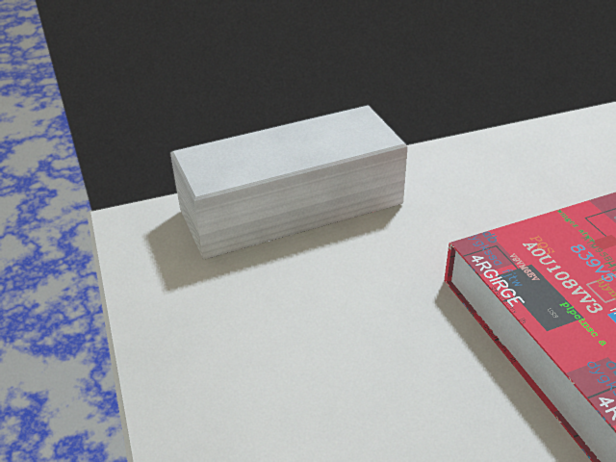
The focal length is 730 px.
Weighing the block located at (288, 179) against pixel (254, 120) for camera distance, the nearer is the block located at (288, 179).
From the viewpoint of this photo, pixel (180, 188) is 12.5 inches away.
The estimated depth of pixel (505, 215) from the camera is 13.0 inches.
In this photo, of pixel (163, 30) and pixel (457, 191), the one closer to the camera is pixel (457, 191).
